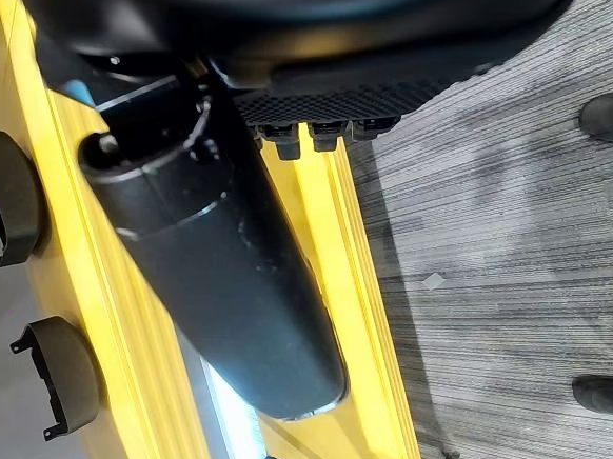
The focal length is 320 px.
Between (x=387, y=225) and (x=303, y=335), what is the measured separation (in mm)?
716

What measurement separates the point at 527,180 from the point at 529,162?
3.1 cm

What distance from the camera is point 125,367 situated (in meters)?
0.29

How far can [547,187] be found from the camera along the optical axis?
1.848ft

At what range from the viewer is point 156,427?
297 millimetres

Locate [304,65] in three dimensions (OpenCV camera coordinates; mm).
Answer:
(0, -28, 54)

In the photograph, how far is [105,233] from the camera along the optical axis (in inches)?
11.70

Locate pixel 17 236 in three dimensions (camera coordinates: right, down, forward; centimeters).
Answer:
(-31.3, 0.7, 33.0)

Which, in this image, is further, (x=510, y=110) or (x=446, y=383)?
(x=446, y=383)

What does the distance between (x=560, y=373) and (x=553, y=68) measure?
0.54 metres

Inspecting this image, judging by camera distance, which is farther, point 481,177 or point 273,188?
point 481,177

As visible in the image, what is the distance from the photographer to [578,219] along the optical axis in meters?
0.54

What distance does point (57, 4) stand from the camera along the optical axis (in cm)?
4.3

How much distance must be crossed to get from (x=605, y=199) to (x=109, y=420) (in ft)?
2.55

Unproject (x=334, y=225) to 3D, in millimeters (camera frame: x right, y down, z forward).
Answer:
(53, -8, 604)

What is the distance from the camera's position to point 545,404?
0.62 meters

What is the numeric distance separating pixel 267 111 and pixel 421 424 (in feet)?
3.03

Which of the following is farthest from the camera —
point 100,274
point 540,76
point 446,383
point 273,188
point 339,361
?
point 446,383

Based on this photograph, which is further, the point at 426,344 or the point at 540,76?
the point at 426,344

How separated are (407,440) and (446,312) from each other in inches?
10.67

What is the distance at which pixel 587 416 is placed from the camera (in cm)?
57.6

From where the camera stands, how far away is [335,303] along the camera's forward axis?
0.63m

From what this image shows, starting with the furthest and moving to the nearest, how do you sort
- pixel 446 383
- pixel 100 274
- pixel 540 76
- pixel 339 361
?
pixel 446 383, pixel 540 76, pixel 100 274, pixel 339 361
